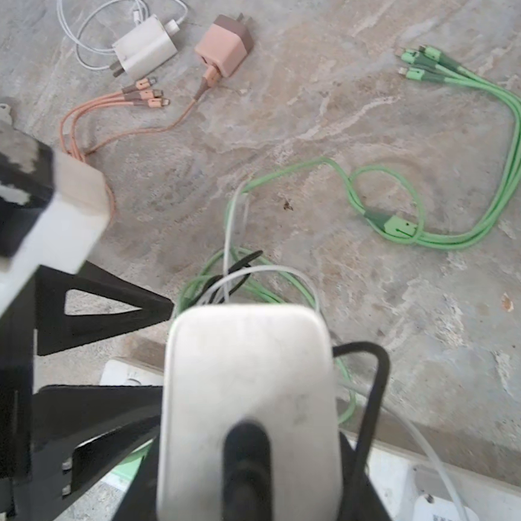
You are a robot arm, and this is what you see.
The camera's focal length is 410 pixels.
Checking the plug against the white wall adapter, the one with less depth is the plug.
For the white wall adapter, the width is 49 mm.
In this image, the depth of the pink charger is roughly 404 mm.
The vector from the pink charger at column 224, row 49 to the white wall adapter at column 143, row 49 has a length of 97 mm.
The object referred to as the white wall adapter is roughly 79 mm long.
